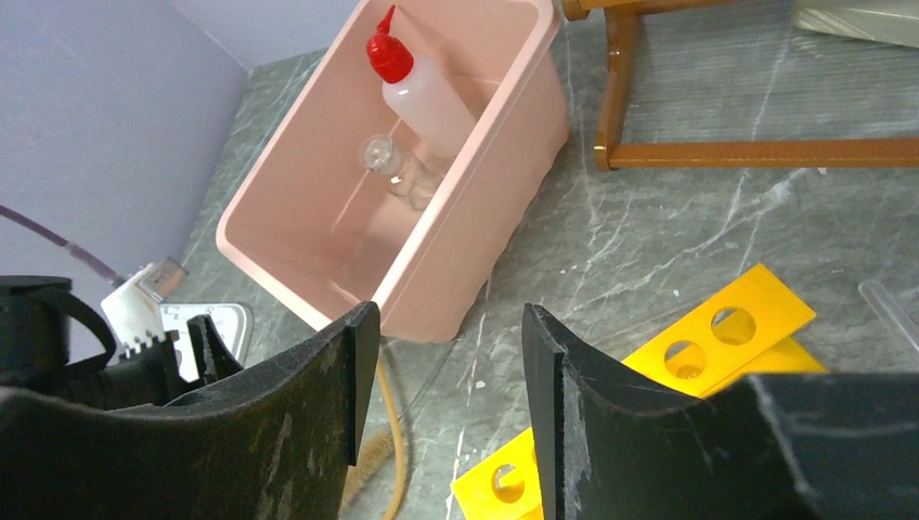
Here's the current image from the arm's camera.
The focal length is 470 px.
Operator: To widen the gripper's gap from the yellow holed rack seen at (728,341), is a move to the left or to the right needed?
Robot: left
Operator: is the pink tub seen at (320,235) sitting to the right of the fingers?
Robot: no
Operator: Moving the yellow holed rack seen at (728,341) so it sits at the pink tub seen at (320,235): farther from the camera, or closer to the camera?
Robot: farther
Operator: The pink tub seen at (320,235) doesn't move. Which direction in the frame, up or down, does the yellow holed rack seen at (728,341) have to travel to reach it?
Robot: up
